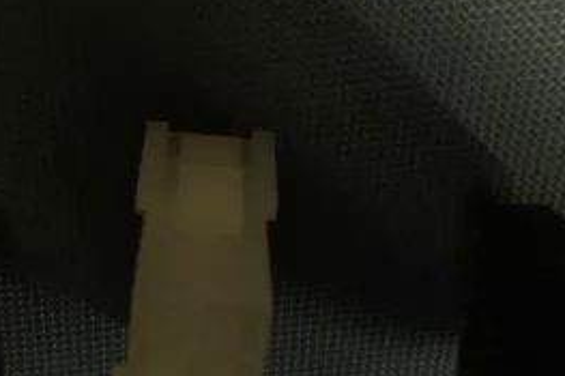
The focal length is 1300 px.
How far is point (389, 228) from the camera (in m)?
0.131
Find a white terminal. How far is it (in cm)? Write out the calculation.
Pixel: (196, 325)
Edge pixels: (130, 318), (268, 337)
Apparent size = √((268 − 130)² + (337 − 318)²) = 139 px
Physical size ≈ 1.1 cm
Distance = focal length × physical size ÷ apparent size = 1300 × 1.1 ÷ 139 = 10.3 cm
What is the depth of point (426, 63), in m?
0.123
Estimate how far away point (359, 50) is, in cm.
12.2
